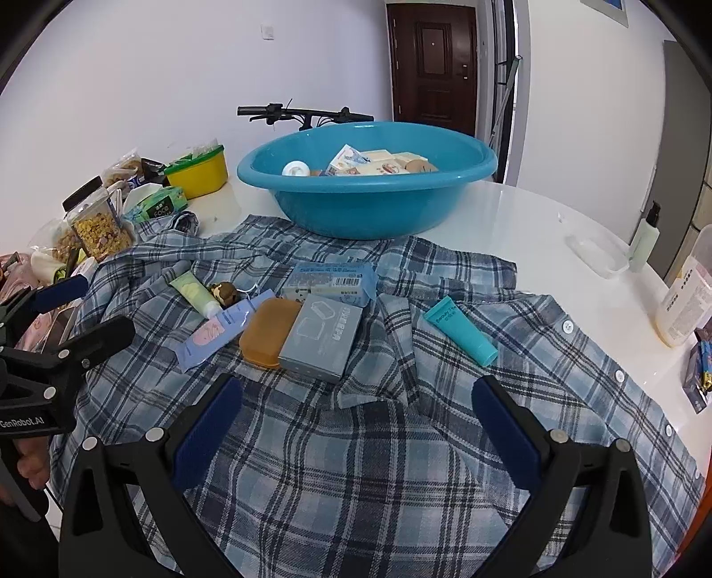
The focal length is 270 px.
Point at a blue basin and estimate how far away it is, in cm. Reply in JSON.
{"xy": [345, 207], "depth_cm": 25.5}
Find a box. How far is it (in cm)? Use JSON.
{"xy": [317, 346], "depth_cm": 19.1}
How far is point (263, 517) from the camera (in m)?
0.120
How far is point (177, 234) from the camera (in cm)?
32.4
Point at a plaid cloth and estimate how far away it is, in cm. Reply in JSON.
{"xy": [372, 474], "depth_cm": 14.0}
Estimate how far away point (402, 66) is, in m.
2.788
